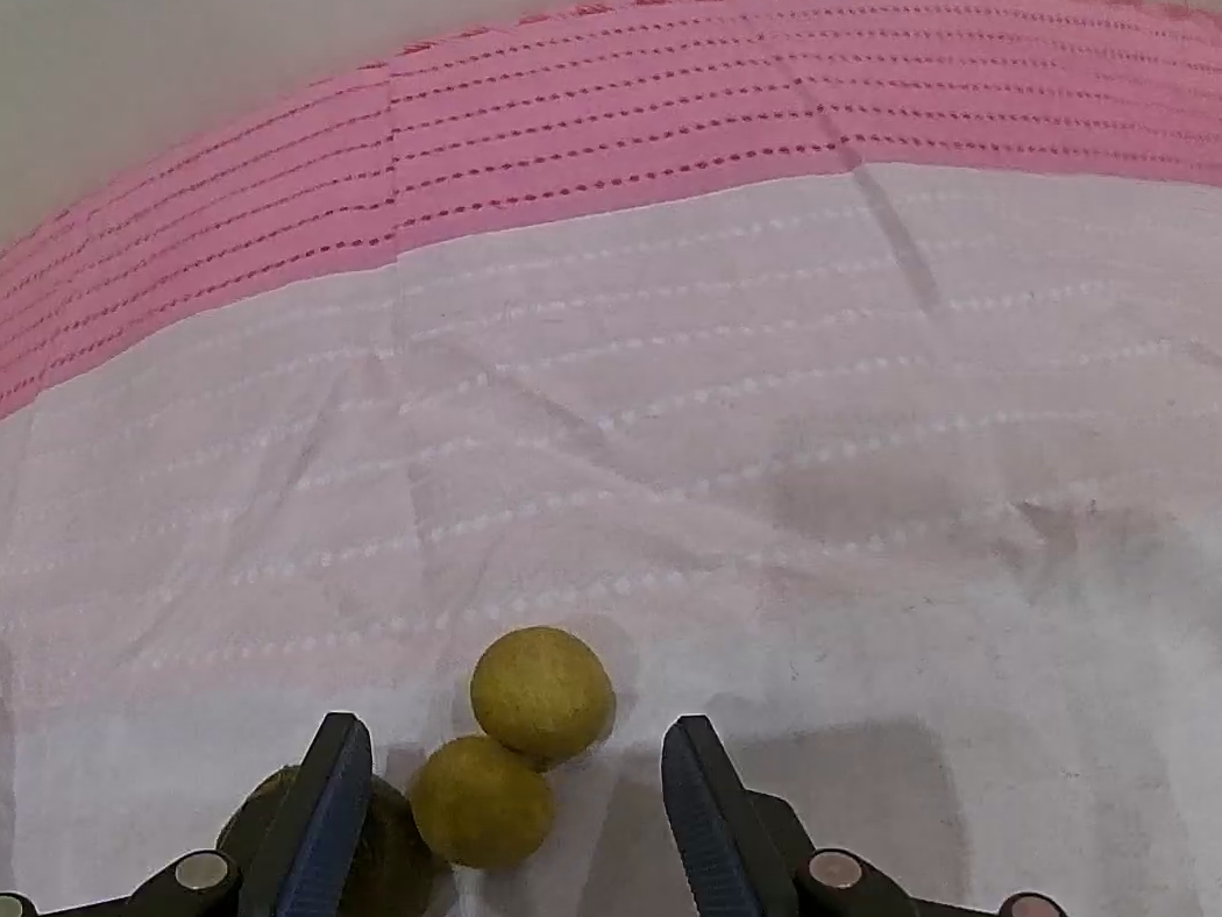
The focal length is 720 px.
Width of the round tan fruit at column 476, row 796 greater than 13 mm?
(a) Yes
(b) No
(a) Yes
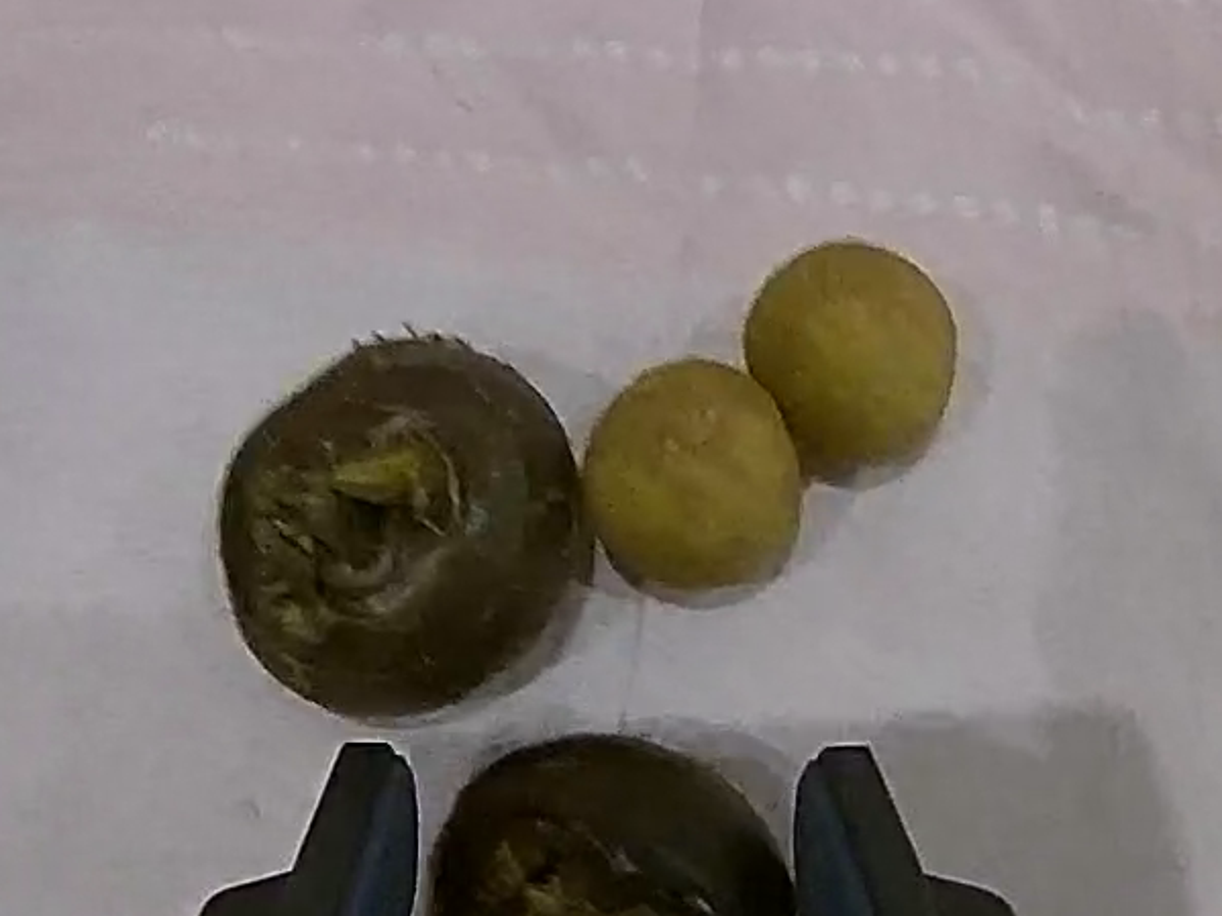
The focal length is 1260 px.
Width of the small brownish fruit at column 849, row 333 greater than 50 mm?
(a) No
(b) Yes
(a) No
